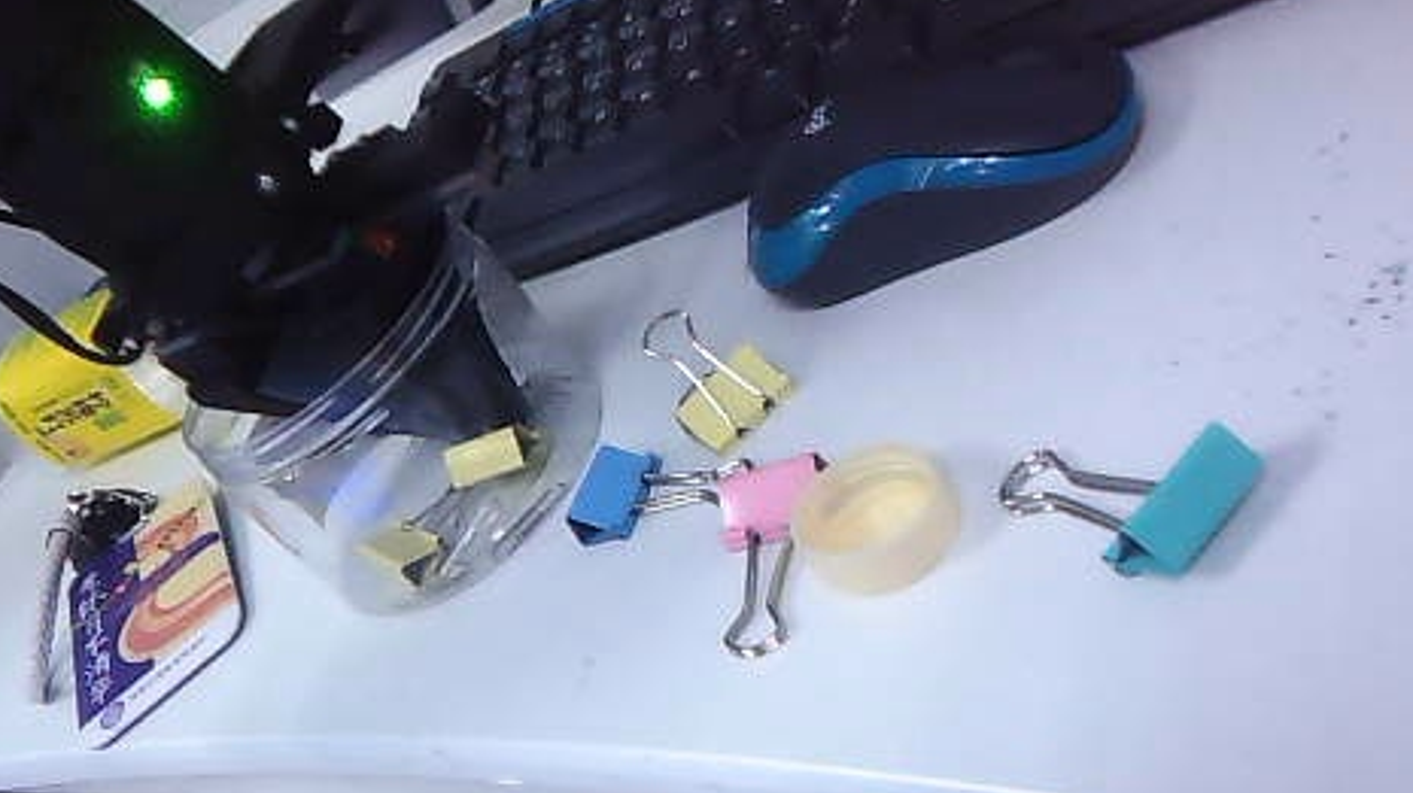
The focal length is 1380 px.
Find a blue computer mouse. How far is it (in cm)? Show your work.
Position in the image: (943, 162)
Edges: (903, 71), (971, 250)
Size in the image = √((971 - 903)² + (250 - 71)²) = 191 px
True size ≈ 4.7 cm
Distance = focal length × true size / size in the image = 1380 × 4.7 / 191 = 34.0 cm
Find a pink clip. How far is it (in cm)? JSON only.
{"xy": [755, 499], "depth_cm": 31.2}
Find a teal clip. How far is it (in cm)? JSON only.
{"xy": [1186, 505], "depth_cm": 23.5}
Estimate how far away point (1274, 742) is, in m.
0.210
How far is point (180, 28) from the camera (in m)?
0.825
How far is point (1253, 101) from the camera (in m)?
0.308
